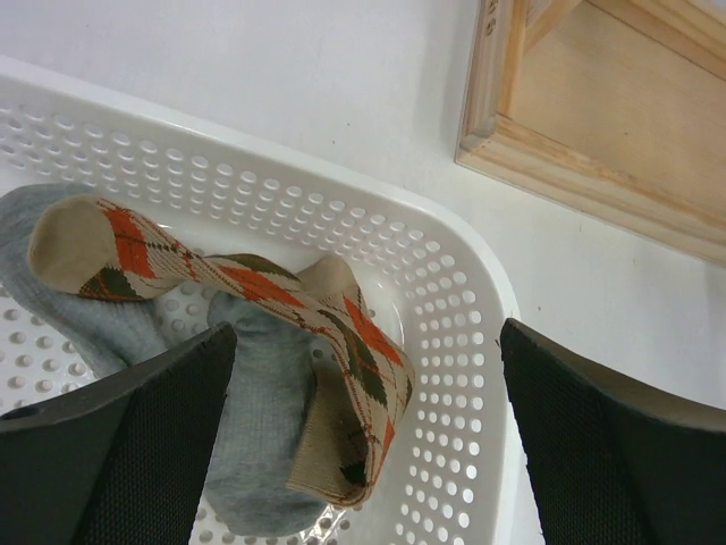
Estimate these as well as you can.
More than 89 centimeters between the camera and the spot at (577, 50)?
no
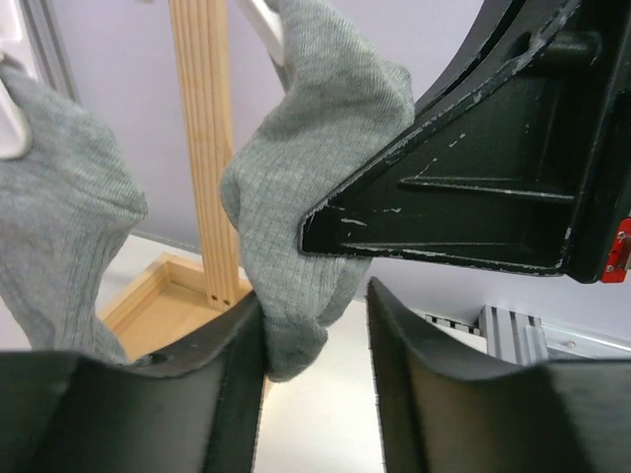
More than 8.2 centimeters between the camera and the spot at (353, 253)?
yes
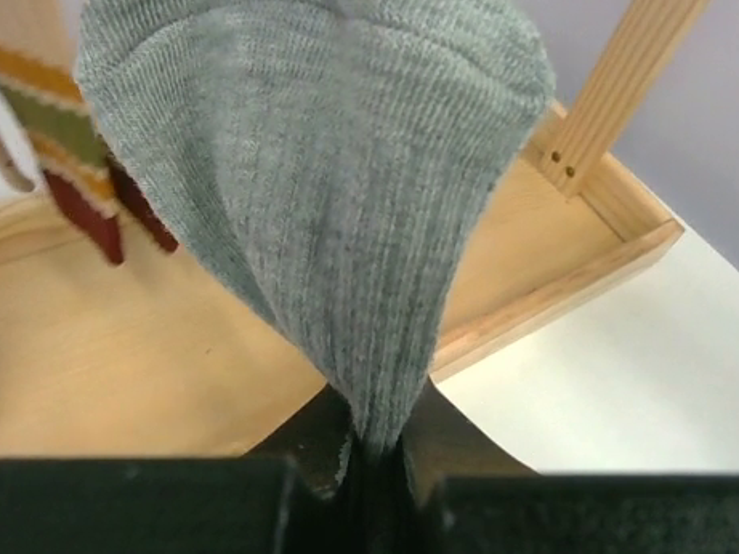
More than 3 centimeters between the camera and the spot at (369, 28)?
yes
